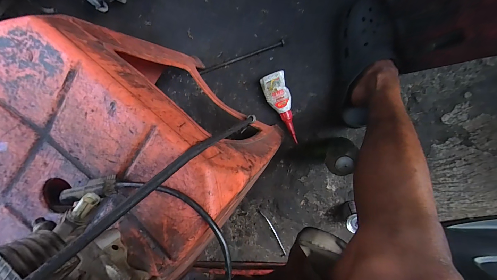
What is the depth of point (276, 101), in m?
0.589
